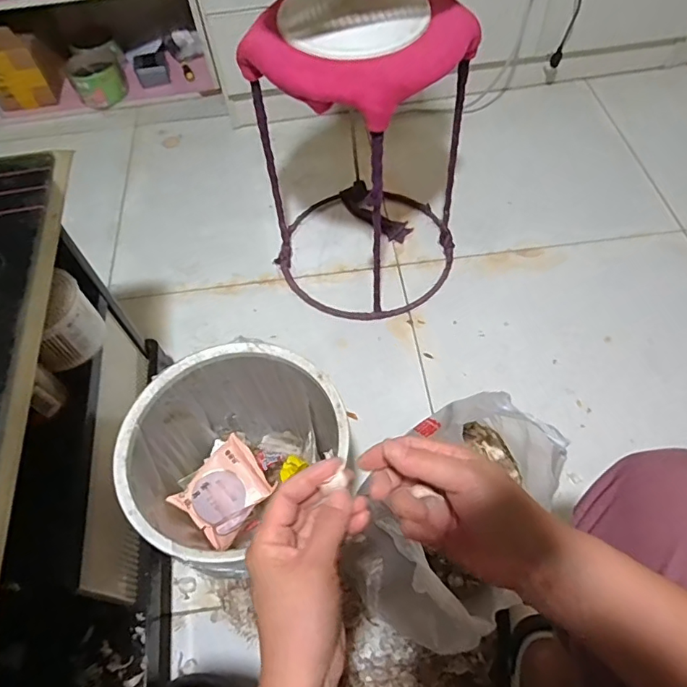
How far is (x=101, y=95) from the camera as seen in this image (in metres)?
1.494

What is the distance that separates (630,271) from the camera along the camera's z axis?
106.0 cm

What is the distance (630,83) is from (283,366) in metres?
1.667

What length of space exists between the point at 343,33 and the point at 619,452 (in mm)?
770

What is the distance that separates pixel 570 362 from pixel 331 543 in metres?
0.784

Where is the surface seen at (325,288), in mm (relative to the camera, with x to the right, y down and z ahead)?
(-37, -110, 1036)

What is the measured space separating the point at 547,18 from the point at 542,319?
92.1 centimetres

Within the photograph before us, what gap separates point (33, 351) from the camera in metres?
0.448

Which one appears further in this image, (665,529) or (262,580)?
(665,529)

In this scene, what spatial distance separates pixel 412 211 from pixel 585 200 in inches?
18.92

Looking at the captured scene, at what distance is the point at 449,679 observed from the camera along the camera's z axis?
654mm

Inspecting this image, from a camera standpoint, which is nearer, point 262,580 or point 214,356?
point 262,580

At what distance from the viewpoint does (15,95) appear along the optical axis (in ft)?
4.883

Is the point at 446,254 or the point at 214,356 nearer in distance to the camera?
the point at 214,356

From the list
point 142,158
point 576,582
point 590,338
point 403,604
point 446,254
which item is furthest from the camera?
point 142,158

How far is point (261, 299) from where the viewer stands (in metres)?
1.037

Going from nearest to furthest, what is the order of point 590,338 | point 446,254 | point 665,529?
1. point 665,529
2. point 590,338
3. point 446,254

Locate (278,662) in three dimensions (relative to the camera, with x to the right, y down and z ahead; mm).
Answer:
(-35, 172, 262)

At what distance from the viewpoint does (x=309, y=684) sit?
0.836 feet

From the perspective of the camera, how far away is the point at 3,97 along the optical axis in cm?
149.3

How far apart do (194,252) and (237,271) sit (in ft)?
0.401

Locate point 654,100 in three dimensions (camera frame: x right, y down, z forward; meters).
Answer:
(1.052, -0.818, 1.739)

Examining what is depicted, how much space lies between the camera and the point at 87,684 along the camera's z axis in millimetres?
588
